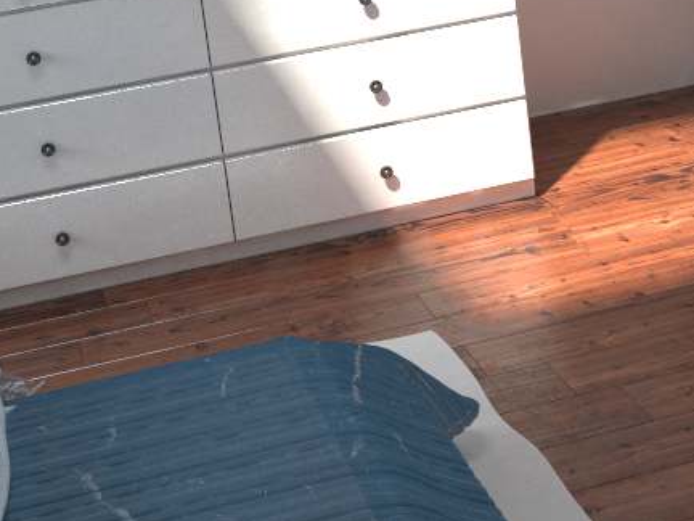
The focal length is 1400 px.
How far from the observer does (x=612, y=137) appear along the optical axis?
3877mm

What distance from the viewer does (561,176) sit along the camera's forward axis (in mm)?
3660

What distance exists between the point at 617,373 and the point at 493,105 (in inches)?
35.4

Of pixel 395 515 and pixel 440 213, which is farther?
pixel 440 213

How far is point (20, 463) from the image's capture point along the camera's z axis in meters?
2.06

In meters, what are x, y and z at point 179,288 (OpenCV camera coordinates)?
(-0.38, 0.06, 3.29)

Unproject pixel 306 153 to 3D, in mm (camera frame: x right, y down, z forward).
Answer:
(-95, -245, 3322)

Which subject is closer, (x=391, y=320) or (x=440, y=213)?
(x=391, y=320)

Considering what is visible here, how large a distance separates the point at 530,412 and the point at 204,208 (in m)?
1.00

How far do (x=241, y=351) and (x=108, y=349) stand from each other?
0.82m

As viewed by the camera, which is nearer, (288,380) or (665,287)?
(288,380)

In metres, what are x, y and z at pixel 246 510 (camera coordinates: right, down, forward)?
(-0.13, 0.30, 1.89)

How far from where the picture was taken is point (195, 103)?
3.21 meters

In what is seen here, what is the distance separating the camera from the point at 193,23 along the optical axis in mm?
3137

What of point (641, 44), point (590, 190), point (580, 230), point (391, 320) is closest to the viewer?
point (391, 320)

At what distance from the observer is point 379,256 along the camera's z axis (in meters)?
3.33

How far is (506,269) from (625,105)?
112cm

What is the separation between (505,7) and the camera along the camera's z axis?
10.9ft

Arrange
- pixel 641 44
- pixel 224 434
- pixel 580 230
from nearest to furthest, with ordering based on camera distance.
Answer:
pixel 224 434 → pixel 580 230 → pixel 641 44

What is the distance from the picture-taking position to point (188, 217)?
3.30 m

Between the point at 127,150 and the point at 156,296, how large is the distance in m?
0.33

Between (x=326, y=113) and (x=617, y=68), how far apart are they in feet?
3.91

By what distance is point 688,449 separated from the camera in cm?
248
